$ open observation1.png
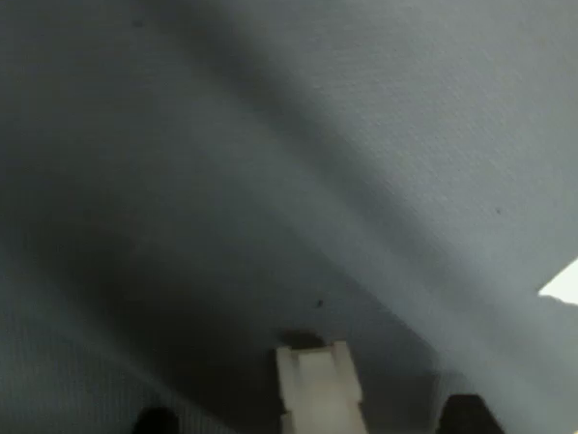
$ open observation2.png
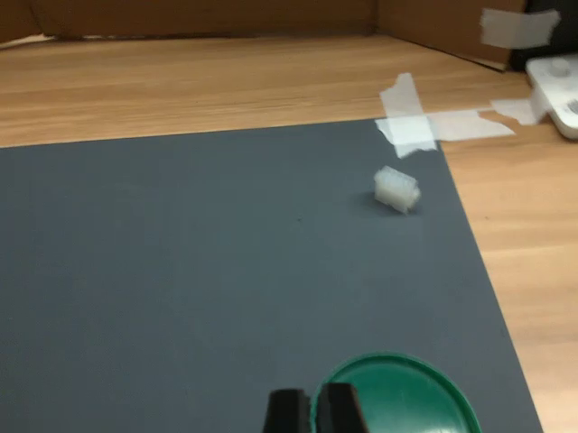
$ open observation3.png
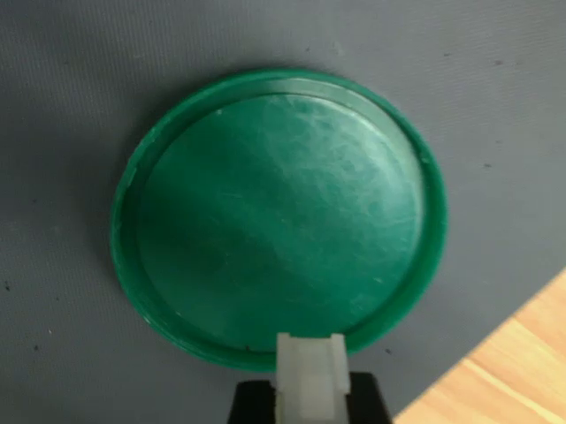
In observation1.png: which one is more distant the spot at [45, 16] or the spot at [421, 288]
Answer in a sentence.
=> My answer is the spot at [421, 288].
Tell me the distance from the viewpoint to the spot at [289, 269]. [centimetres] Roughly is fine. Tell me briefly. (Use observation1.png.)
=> Roughly 9 cm from the viewpoint.
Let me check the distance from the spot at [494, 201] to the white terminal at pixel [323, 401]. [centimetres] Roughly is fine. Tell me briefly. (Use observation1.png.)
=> approx 4 cm
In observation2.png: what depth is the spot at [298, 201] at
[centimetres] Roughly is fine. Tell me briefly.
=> Around 38 cm.
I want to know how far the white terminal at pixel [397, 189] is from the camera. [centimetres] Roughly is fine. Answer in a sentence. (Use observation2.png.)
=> The depth is 37 cm.
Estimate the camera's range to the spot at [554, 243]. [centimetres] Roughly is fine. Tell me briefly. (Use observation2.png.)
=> 36 cm.
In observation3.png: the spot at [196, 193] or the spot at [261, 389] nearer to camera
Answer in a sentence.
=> The spot at [261, 389] is in front.
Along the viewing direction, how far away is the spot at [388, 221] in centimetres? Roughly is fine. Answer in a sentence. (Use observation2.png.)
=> I'd estimate 37 cm.
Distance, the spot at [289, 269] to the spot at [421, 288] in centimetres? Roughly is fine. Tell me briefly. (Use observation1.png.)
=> Estimated: 2 cm.
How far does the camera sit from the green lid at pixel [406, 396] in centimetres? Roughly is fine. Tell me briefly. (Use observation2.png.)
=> Depth: 29 cm.
